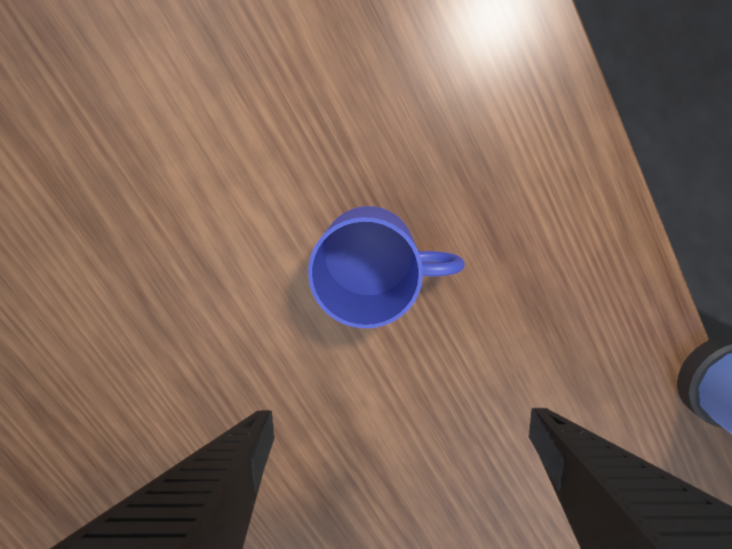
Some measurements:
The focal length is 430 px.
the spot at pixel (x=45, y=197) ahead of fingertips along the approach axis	10 in
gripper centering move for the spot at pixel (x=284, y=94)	3 in to the left, 6 in up
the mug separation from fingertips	9 in
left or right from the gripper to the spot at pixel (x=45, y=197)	left
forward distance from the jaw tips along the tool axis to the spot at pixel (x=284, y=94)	10 in
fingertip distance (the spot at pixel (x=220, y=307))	11 in
